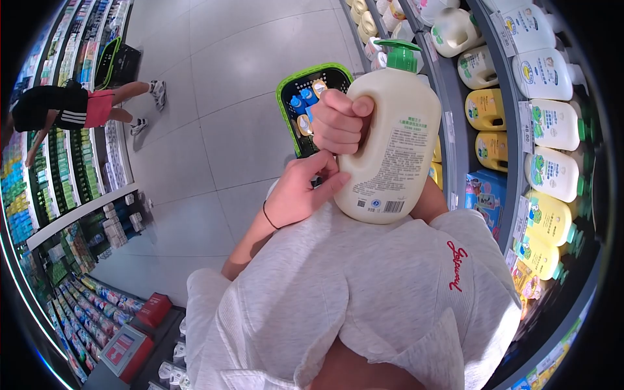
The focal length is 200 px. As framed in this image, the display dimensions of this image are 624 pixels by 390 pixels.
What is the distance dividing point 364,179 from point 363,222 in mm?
71

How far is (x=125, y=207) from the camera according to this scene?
4.419 feet

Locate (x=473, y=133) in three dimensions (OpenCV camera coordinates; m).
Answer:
(0.602, -0.212, 0.489)

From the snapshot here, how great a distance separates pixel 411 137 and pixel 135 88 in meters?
1.467

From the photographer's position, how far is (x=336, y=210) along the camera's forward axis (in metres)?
0.302

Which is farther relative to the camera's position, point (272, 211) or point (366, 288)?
point (272, 211)

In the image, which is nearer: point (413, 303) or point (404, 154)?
point (413, 303)

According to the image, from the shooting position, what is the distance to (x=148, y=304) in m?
1.743

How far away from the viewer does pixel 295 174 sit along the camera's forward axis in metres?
0.237

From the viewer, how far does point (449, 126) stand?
488 mm

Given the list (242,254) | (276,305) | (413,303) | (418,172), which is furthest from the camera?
(242,254)

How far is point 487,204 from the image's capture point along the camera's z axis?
0.426 meters

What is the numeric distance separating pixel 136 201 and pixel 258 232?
188.0cm

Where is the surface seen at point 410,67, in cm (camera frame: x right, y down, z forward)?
(11.6, -13.6, 16.2)

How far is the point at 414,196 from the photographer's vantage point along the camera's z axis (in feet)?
0.796

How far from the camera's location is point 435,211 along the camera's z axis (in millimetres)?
286

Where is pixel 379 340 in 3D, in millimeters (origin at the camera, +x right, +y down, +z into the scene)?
(61, 118, 119)

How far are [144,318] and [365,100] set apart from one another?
108.42 inches

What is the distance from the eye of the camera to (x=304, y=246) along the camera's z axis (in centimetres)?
24.5

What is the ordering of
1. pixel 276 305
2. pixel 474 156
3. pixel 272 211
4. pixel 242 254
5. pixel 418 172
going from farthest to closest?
pixel 474 156 > pixel 242 254 > pixel 272 211 > pixel 418 172 > pixel 276 305

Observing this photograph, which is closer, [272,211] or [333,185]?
[333,185]

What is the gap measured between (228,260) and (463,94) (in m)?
0.830

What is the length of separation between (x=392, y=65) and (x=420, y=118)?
6.7 cm
